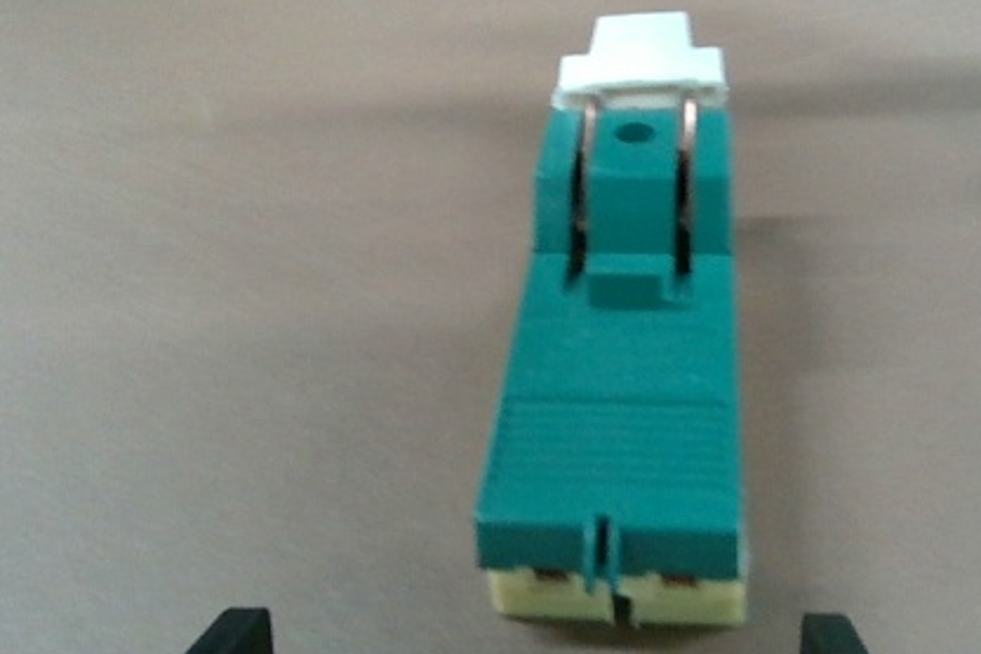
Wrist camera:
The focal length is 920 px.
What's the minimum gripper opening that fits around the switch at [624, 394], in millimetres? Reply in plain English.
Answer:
The switch at [624, 394] is roughly 41 mm across.
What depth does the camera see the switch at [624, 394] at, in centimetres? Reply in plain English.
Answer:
The switch at [624, 394] is at a depth of 16.0 cm.
